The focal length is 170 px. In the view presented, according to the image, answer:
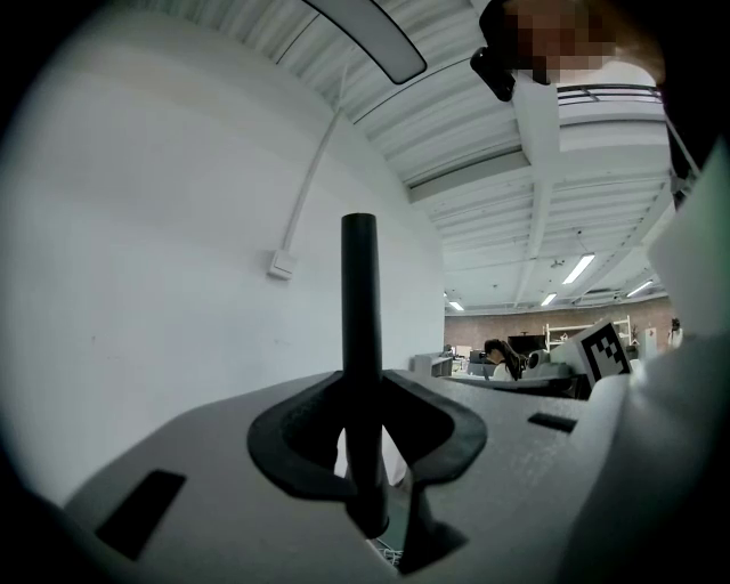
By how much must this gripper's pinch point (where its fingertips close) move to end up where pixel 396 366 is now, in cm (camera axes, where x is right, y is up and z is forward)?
(19.8, -47.0, 99.8)

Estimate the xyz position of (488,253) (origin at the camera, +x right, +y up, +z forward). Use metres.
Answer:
(2.194, 0.653, 2.672)

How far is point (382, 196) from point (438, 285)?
129.7cm

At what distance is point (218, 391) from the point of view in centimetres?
37.2

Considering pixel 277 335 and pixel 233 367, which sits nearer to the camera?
pixel 233 367

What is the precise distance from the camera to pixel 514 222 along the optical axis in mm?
1836

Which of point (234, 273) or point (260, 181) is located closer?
point (234, 273)

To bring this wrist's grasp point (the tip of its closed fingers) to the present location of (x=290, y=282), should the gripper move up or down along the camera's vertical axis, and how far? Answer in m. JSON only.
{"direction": "up", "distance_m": 0.083}

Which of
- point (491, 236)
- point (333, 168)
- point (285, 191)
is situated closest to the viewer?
point (285, 191)

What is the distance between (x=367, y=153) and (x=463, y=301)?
5.684 m

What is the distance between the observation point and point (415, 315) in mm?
1418

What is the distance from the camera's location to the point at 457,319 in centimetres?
651.1

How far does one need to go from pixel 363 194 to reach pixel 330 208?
348 millimetres

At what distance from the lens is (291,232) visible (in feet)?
2.074

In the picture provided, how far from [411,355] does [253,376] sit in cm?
111.6

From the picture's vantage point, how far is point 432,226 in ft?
7.121

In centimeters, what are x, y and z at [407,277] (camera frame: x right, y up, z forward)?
(33.8, 10.1, 137.0)

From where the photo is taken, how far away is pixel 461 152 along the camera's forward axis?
1.169 m

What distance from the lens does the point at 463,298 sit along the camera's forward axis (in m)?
5.216

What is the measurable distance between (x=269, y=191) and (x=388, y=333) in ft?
3.237

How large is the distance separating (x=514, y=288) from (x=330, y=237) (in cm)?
531.3

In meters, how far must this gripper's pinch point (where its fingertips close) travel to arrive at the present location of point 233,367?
0.552

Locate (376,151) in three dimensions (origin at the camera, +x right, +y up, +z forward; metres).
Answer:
(0.095, 1.221, 1.268)

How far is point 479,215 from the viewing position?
1.871m

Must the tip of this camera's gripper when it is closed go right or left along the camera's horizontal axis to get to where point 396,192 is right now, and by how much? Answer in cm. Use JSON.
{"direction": "right", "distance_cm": 26.7}

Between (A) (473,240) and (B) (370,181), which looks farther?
(A) (473,240)

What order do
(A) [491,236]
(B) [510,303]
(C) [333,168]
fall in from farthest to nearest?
(B) [510,303]
(A) [491,236]
(C) [333,168]
